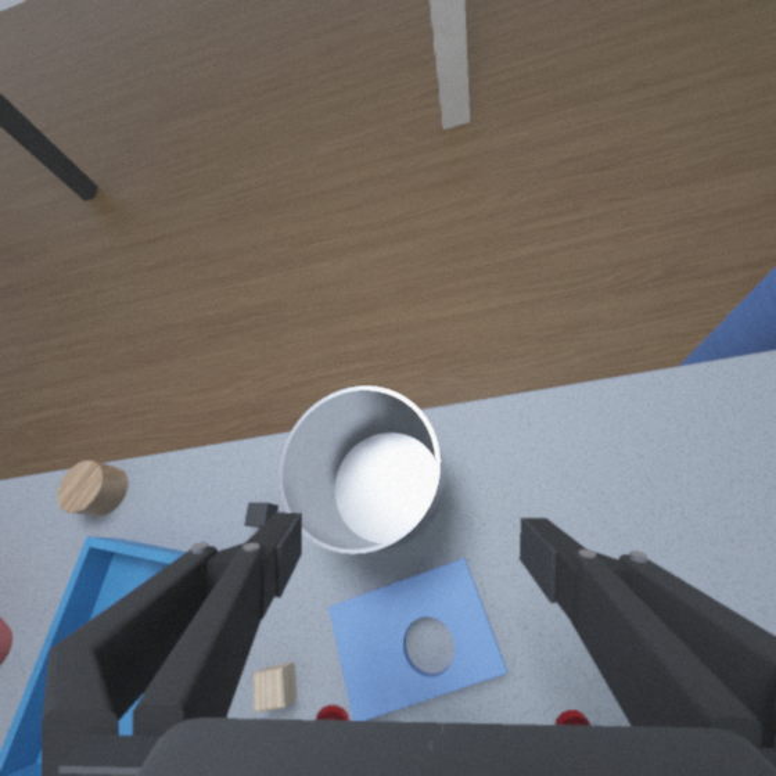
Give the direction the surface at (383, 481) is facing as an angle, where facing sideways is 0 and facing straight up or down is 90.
roughly 90 deg
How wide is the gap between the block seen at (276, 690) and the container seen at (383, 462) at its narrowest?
roughly 9.1 cm
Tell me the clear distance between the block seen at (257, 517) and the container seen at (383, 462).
roughly 4.8 cm
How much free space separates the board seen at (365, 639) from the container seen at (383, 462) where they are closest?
roughly 2.2 cm
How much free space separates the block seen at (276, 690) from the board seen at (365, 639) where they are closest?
roughly 3.6 cm
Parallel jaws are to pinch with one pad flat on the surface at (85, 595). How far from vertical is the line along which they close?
roughly 90 deg
